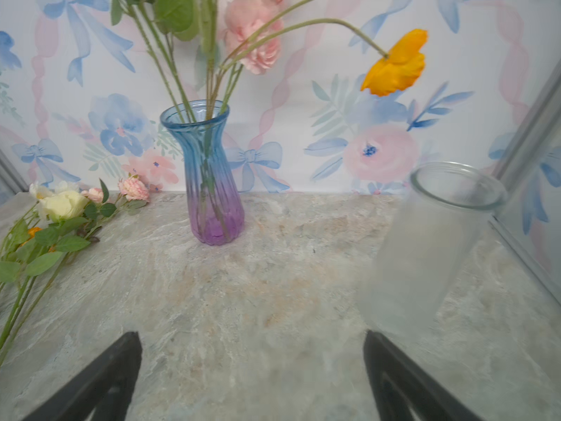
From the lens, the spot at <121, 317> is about 331 millimeters away.
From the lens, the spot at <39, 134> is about 513 millimeters away.
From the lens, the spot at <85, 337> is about 309 millimeters away.
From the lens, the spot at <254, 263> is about 409 millimeters away.
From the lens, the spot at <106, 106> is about 474 millimeters away.
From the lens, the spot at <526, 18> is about 390 millimeters away.
